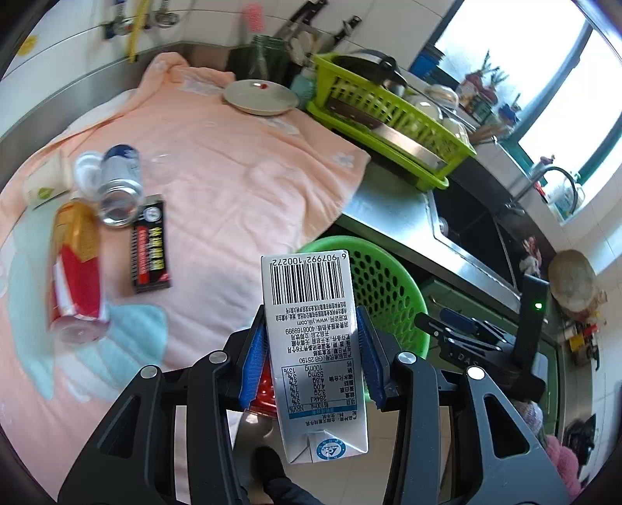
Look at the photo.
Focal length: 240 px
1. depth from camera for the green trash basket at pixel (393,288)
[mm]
442mm.
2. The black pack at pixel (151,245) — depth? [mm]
218mm.
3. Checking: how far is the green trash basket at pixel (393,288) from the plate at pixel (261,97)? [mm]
536mm.
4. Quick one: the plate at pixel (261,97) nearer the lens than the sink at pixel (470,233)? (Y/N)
Y.
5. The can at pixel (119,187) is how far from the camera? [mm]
175mm.
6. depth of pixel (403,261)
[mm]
465mm.
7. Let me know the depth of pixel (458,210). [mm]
827mm.
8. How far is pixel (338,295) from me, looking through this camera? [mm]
110mm.
